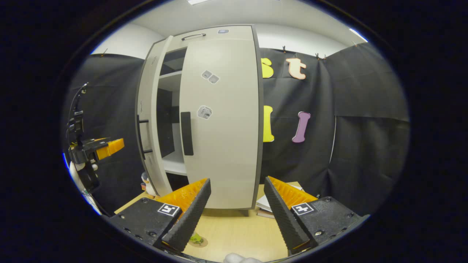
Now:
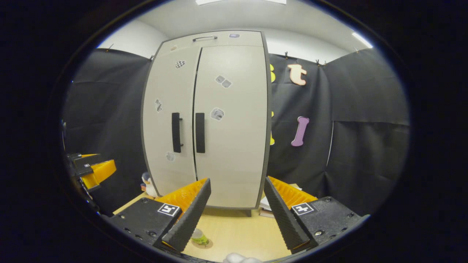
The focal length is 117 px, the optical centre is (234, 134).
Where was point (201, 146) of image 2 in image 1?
[189, 148]
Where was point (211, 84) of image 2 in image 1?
[198, 80]
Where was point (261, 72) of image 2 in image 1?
[251, 66]
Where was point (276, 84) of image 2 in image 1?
[275, 79]
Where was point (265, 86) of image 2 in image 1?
[255, 80]
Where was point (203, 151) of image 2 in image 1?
[192, 153]
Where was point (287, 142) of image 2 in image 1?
[288, 138]
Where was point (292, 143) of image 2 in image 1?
[293, 139]
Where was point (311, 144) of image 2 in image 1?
[312, 141]
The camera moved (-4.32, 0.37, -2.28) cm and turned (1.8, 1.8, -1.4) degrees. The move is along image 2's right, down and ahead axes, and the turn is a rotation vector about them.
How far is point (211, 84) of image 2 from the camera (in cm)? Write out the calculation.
In image 1: (198, 80)
Lens distortion: too large to triangulate
Depth ~ 35.3 cm
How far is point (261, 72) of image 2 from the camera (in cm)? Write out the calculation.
In image 1: (251, 66)
Lens distortion: too large to triangulate
Depth ~ 34.8 cm
